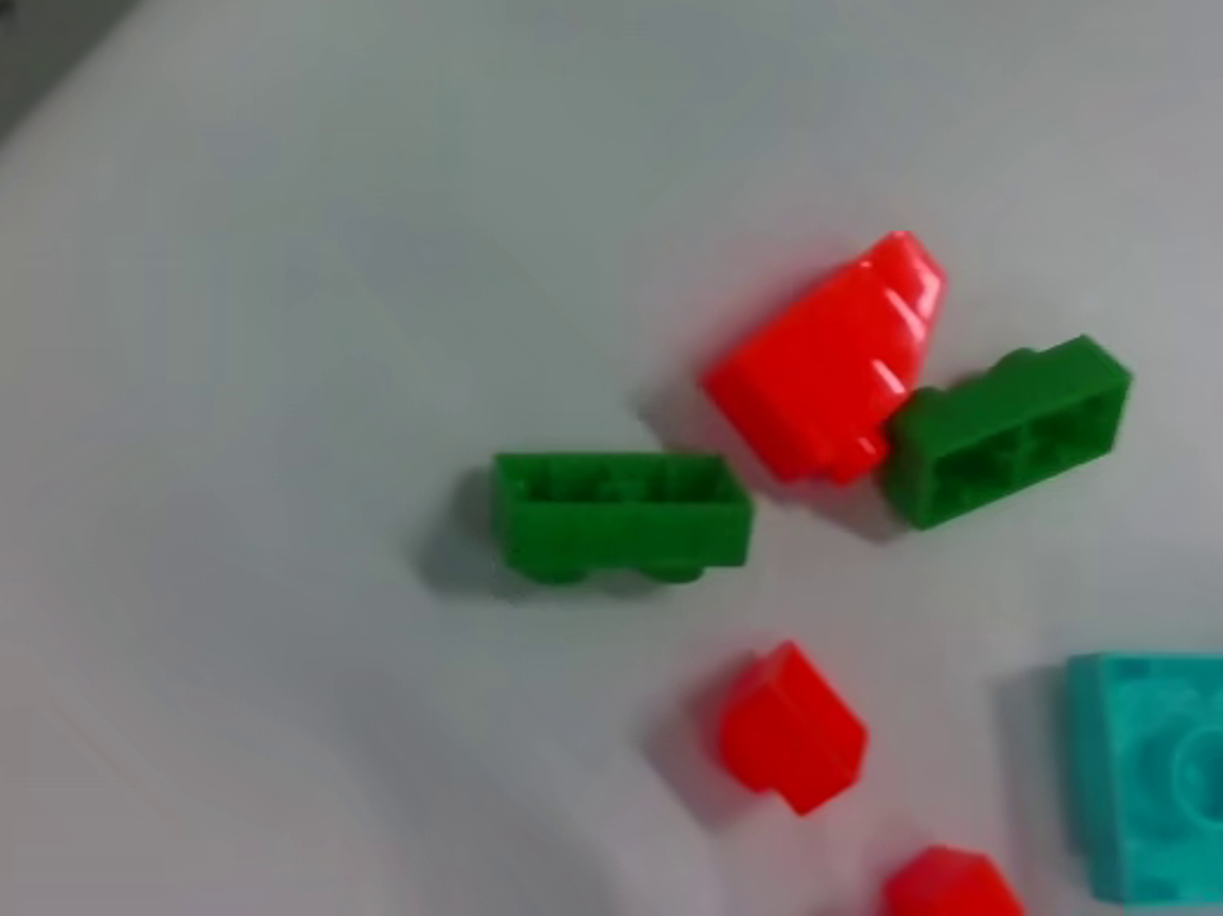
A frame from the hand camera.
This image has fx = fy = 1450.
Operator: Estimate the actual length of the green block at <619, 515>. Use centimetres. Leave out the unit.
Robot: 3.3
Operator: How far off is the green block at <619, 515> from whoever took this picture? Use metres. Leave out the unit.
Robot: 0.180
